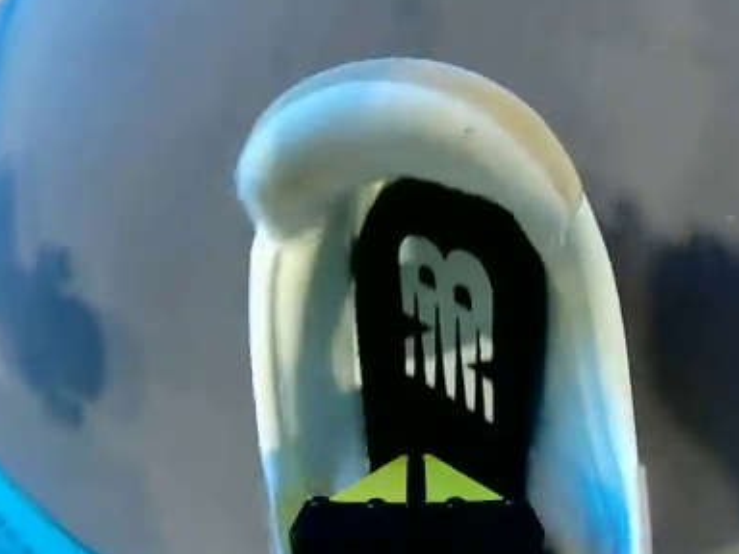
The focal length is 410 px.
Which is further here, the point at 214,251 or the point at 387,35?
the point at 214,251

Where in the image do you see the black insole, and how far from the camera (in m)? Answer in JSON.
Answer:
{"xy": [445, 331], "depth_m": 0.121}

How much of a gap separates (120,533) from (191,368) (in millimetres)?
196

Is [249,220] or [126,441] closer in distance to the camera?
[249,220]

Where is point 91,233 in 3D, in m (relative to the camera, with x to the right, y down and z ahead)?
(-0.179, -0.030, 0.216)

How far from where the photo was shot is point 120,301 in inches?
8.27

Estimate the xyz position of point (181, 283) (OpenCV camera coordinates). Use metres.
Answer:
(-0.098, 0.002, 0.196)

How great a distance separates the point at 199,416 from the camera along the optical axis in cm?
19.9

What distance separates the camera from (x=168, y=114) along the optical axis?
196mm

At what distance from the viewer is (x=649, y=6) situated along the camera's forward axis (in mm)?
130

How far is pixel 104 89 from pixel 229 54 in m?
0.11

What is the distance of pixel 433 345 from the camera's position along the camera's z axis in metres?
0.12

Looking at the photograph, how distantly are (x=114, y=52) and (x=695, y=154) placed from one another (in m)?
0.35

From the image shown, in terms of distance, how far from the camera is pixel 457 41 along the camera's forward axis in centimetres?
15.6

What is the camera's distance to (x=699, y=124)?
12.9cm

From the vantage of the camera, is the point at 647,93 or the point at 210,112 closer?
the point at 647,93

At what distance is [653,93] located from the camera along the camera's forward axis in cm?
13.5

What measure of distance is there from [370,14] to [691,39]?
159mm
